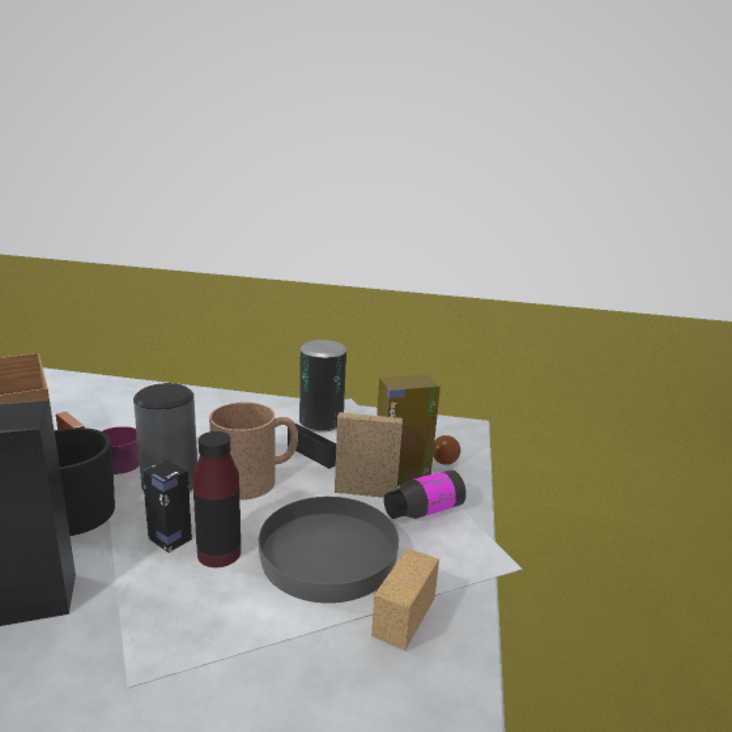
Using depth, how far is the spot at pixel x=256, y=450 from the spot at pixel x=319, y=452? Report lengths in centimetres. 11.7 cm
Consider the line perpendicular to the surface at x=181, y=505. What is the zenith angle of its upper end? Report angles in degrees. 90 deg
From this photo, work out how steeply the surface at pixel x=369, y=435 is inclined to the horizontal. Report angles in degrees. 90 deg
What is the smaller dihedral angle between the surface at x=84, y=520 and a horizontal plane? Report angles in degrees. 87 deg
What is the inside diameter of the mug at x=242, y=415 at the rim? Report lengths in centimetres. 7.1 cm
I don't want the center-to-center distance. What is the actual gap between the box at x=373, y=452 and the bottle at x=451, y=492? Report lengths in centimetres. 1.4 cm
